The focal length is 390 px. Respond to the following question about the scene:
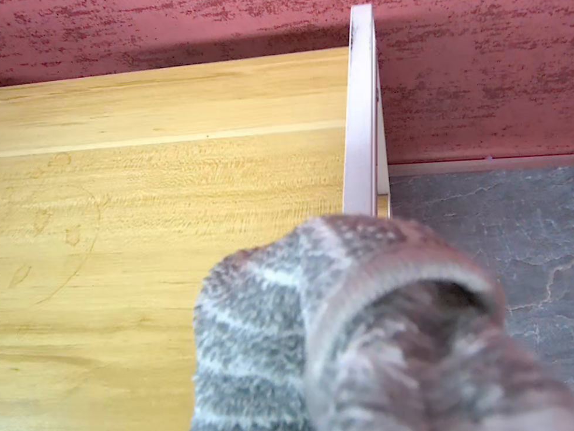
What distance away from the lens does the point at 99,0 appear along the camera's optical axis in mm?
435

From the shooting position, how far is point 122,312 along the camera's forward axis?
19.8 centimetres

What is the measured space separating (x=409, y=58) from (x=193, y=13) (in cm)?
23.8

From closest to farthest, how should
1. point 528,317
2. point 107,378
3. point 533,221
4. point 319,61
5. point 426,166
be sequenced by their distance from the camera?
point 107,378
point 319,61
point 528,317
point 533,221
point 426,166

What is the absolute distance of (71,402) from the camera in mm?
185

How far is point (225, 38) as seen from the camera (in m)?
0.45

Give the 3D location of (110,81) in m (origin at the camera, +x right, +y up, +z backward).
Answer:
(-0.114, 0.084, -0.282)

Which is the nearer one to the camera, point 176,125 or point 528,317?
point 176,125

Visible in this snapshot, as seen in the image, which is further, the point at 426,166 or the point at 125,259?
the point at 426,166

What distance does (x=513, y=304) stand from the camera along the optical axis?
0.44 metres

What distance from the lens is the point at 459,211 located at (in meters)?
0.51

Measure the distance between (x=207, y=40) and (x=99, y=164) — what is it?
0.26 meters

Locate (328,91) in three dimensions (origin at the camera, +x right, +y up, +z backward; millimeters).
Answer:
(25, 67, -222)

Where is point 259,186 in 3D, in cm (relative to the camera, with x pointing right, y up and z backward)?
(-1.2, 1.5, -20.6)

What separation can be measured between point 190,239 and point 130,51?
0.37 metres

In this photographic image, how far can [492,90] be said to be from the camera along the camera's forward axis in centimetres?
44.3

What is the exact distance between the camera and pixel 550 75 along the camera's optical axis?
407 mm

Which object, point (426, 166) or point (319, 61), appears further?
point (426, 166)

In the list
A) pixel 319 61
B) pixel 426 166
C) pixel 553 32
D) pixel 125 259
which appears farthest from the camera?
pixel 426 166

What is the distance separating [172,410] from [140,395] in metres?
0.02

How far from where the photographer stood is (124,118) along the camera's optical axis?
10.24 inches

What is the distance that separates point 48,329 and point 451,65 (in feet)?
1.39

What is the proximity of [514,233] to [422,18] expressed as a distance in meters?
0.28
